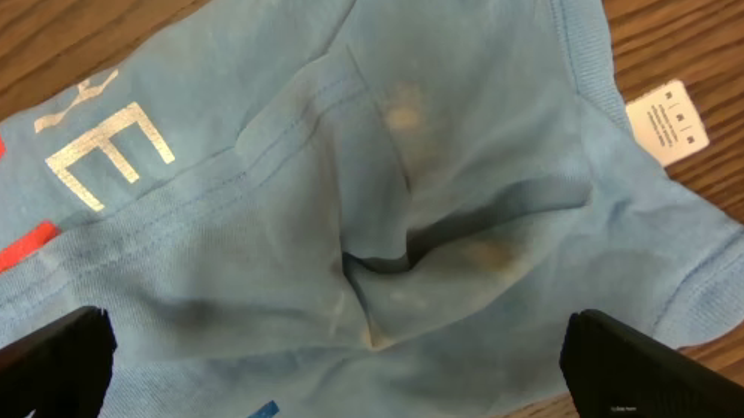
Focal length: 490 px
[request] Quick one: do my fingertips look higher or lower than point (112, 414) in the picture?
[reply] The fingertips are higher in the picture.
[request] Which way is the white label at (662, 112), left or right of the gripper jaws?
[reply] Right, I think.
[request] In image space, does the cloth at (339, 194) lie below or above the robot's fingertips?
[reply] The cloth at (339, 194) appears above the robot's fingertips in the photo.
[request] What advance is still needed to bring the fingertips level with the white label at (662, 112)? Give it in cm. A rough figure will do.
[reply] 9 cm from the fingertips.
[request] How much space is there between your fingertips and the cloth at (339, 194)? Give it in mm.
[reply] About 65 mm straight-line.
